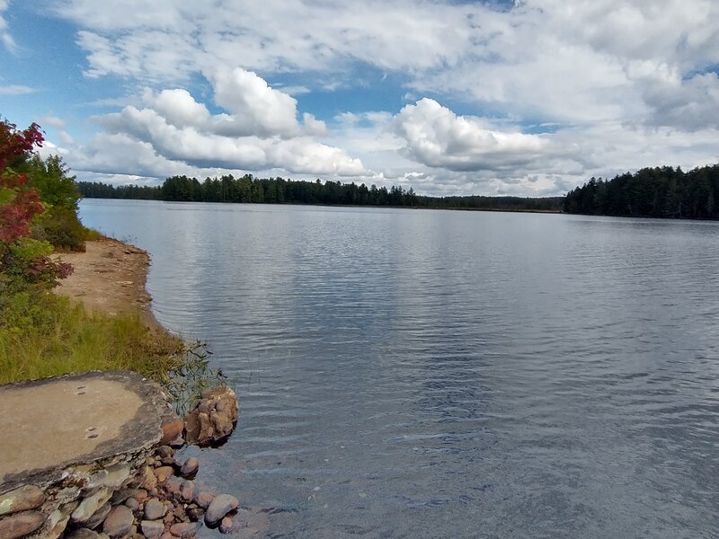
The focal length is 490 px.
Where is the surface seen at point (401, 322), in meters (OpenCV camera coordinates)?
(1.53, 1.96, 17.84)

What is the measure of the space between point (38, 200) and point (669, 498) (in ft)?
46.5

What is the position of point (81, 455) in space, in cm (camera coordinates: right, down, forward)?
(-366, 244, 641)

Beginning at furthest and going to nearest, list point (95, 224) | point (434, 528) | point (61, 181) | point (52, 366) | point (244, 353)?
point (95, 224) > point (61, 181) > point (244, 353) > point (52, 366) > point (434, 528)

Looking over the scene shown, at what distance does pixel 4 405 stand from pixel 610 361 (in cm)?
1454

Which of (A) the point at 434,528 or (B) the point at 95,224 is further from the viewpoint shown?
(B) the point at 95,224

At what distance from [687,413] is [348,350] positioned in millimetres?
8538

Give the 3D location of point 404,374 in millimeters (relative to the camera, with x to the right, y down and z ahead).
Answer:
(1188, 2742, 12758)

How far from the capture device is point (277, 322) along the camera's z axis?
690 inches

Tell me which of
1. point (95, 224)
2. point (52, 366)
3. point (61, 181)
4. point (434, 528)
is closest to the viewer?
point (434, 528)

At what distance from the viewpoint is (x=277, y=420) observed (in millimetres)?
9977

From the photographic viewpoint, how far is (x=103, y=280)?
23750 mm

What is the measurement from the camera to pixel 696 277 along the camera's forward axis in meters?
30.3

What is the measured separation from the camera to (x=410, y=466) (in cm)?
853

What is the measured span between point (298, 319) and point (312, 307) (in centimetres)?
198

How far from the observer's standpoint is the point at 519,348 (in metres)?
15.2

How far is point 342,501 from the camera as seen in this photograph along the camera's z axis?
7.56 m

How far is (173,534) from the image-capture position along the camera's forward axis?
661 cm

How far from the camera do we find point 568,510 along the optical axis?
7.57 meters

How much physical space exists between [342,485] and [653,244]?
57.2 metres

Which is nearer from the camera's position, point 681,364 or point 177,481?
point 177,481

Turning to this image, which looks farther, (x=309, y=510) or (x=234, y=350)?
(x=234, y=350)

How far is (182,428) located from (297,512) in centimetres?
302
